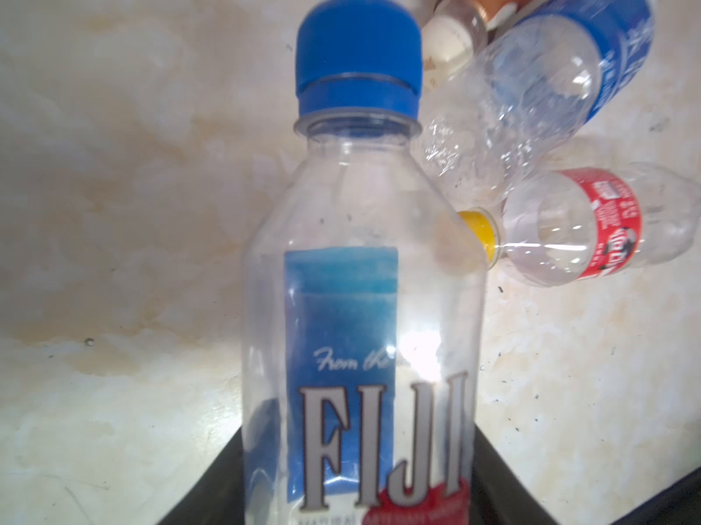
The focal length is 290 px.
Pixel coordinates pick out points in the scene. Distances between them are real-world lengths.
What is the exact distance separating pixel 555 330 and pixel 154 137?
0.904 feet

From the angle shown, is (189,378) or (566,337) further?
(566,337)

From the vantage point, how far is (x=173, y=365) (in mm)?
149

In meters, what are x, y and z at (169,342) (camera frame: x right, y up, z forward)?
(-0.089, -0.036, 0.147)

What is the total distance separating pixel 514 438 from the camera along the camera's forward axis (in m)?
0.21

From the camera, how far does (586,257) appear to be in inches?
5.63

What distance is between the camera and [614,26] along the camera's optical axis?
0.430ft

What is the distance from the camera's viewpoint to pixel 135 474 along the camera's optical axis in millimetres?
148

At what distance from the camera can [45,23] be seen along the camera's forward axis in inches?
4.94

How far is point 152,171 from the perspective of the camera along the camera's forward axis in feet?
0.46

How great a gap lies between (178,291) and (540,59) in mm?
201

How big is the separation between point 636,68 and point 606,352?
0.621 feet

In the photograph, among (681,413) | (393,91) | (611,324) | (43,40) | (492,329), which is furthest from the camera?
(681,413)

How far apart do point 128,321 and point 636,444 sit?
37.7cm

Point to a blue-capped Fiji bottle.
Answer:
(357,272)

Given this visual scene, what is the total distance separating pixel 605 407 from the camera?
233 mm

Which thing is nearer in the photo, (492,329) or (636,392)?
(492,329)

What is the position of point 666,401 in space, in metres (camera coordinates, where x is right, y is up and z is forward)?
(0.273, -0.113, 0.253)
